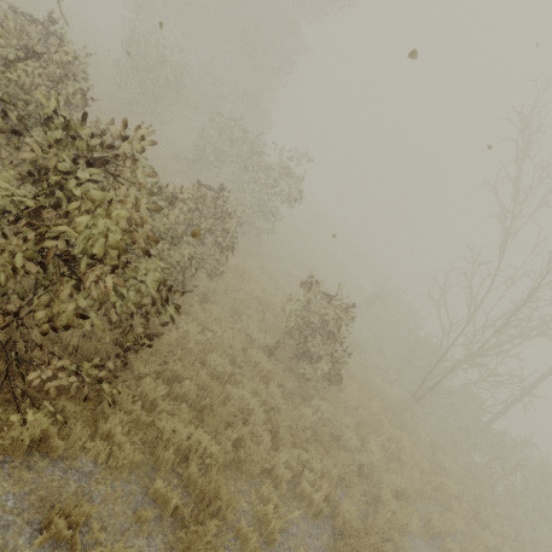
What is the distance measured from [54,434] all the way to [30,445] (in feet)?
0.87

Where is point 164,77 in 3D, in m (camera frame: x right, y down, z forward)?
(-5.58, -9.81, 19.76)

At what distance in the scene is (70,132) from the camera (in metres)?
4.13

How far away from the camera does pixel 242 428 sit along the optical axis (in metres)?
6.65

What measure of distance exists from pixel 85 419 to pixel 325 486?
4136 mm

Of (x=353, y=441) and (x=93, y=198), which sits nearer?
(x=93, y=198)

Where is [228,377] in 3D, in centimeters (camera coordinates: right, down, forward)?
(-102, 221, 816)

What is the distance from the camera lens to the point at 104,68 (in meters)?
24.5

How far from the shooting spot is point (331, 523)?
6.44m

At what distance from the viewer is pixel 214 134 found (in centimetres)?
1829

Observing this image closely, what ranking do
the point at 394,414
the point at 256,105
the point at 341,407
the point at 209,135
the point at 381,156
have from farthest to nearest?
1. the point at 381,156
2. the point at 256,105
3. the point at 209,135
4. the point at 394,414
5. the point at 341,407

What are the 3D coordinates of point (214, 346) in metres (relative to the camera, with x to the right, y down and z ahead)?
(-1.31, 1.50, 8.04)

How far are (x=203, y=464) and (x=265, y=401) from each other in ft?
9.33

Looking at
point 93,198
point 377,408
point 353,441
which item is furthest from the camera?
point 377,408

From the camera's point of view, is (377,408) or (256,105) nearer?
(377,408)

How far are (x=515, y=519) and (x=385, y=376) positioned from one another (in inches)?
228

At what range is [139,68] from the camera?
19.5 m

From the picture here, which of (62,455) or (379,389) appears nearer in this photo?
(62,455)

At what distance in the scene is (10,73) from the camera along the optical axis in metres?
5.92

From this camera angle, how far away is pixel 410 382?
16.5 m
